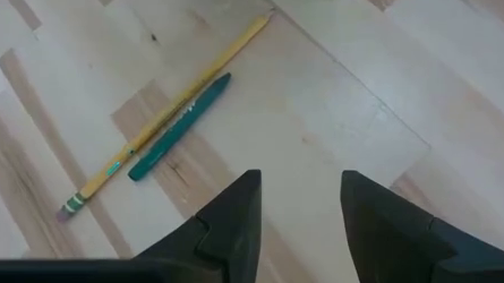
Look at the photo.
1. Side offset from my fingertips to the dark green pen? (Unit: mm)
56 millimetres left
2. Side offset from my fingertips to the yellow pencil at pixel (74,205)? (Unit: mm)
133 millimetres left
3. What's the vertical misalignment between the gripper heading and the yellow pencil, seen in the wrist cam? (Unit: mm)
75 millimetres down
4. How far forward must the end effector still travel before its fingertips draw level with the dark green pen? (Unit: mm)
~126 millimetres
